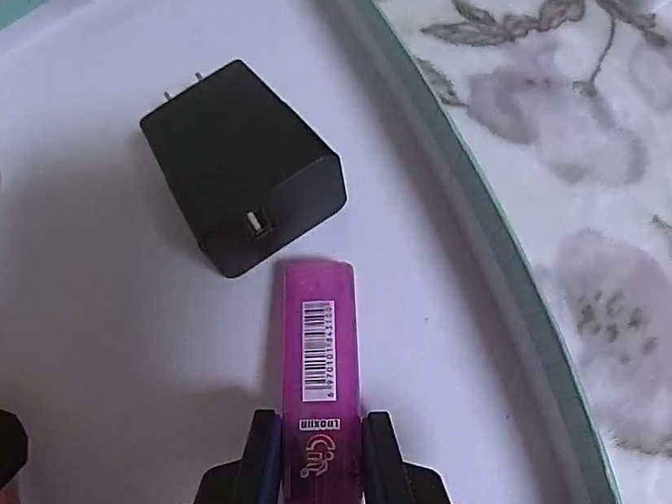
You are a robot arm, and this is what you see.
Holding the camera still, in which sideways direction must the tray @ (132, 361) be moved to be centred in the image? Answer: Right.
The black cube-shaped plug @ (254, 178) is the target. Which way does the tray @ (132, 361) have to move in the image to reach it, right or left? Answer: Right.
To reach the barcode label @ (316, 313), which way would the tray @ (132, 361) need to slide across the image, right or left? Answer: Right.
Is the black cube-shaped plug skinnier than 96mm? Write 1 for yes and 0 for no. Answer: 1
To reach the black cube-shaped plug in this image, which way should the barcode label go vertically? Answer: Up.
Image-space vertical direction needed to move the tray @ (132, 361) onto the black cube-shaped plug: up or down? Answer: Up.
